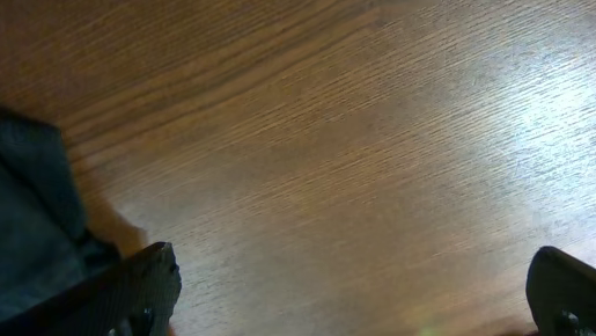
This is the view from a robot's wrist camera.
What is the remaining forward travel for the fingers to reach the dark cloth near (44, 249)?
About 12.9 centimeters.
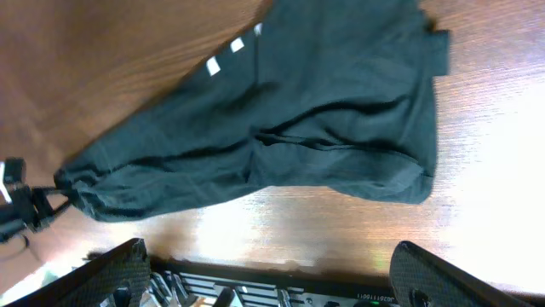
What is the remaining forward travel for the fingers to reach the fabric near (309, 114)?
About 20.9 centimeters.
